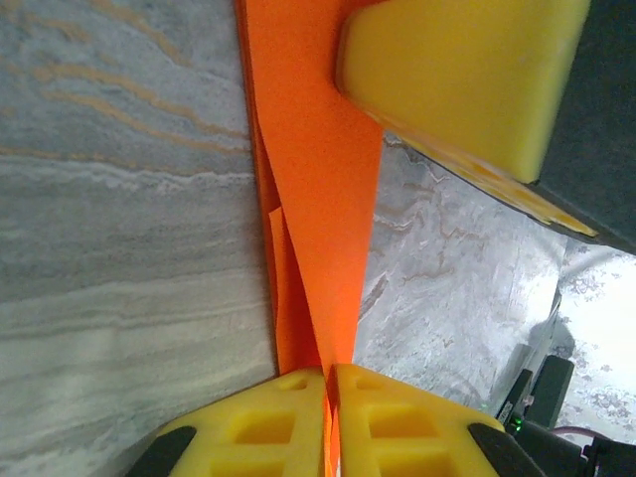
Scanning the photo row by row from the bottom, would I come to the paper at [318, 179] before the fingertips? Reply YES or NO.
NO.
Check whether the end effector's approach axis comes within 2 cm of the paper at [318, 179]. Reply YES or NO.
NO.
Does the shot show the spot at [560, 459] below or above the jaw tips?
Below.
